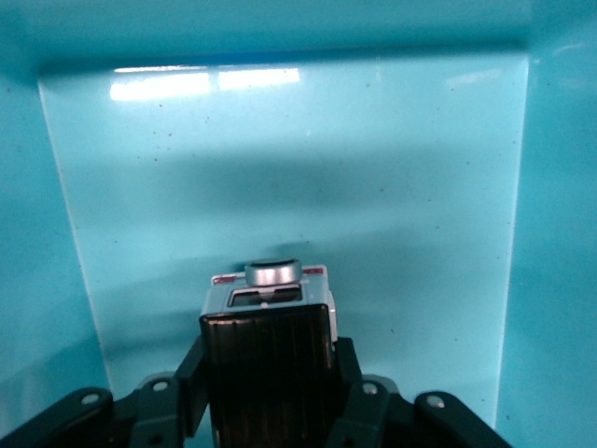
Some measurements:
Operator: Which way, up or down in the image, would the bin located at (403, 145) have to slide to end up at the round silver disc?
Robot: down
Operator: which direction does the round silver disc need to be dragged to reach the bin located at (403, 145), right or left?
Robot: right
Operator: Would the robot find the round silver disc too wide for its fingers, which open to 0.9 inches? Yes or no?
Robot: no
